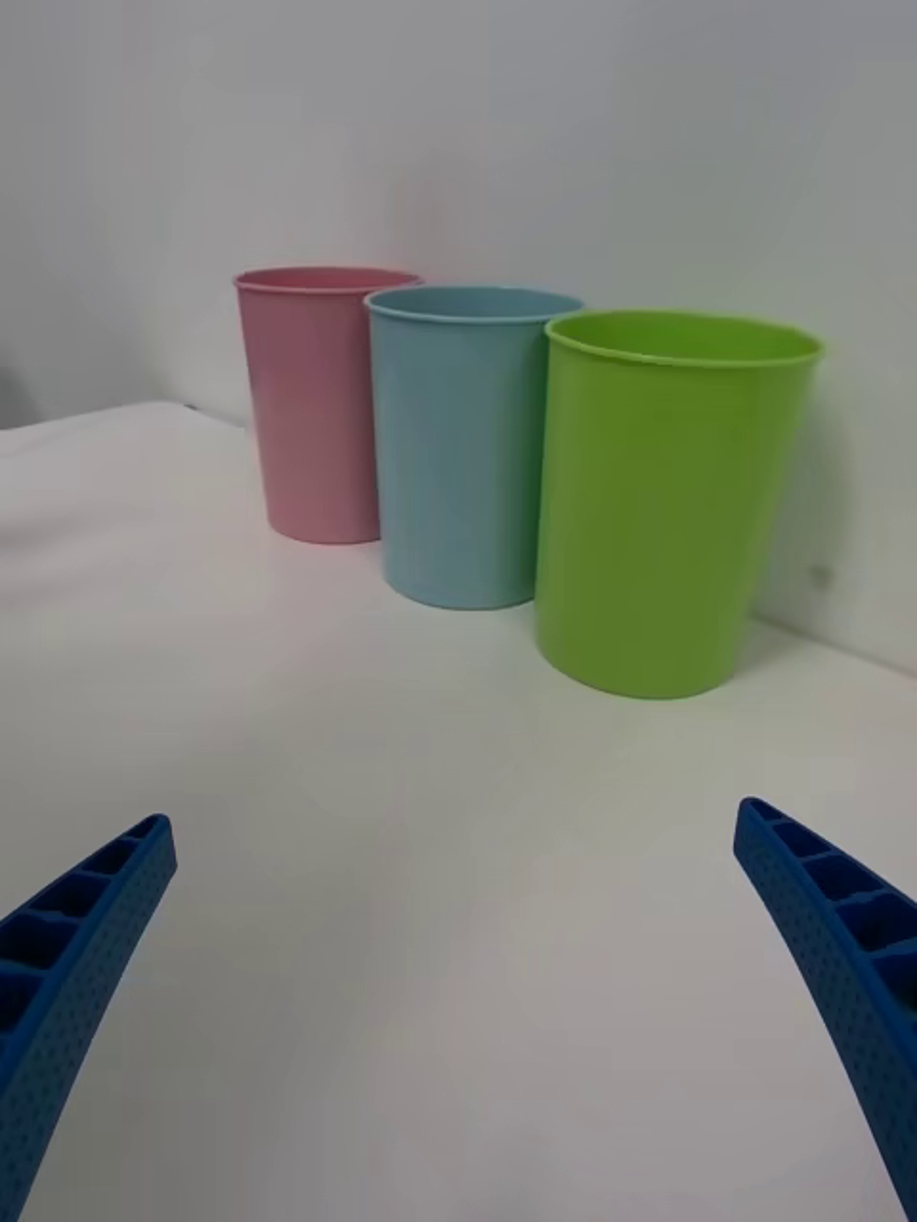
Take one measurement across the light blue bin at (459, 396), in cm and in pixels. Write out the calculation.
Physical size ≈ 26.4 cm
Edge pixels: (465, 608), (474, 287)
Size in the image = sqrt((474 - 465)^2 + (608 - 287)^2) = 321 px
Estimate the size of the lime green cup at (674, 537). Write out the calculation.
Physical size ≈ 26.4 cm
Edge pixels: (666, 698), (686, 314)
Size in the image = sqrt((686 - 666)^2 + (698 - 314)^2) = 385 px
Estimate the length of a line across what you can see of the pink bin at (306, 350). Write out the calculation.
Physical size ≈ 26.3 cm
Edge pixels: (326, 268), (326, 543)
Size in the image = 543 - 268 = 275 px
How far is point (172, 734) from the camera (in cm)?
46.5
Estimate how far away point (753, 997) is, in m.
0.321
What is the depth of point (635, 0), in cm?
48.9
